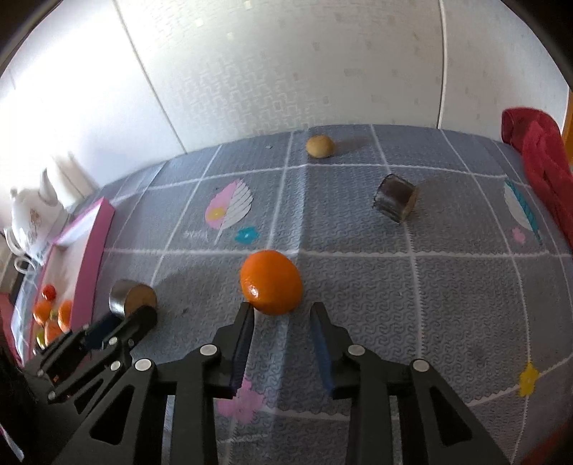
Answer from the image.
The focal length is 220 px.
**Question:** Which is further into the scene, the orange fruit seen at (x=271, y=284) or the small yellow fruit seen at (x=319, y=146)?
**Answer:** the small yellow fruit

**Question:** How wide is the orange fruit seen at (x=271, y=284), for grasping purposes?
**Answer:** approx. 3.3cm

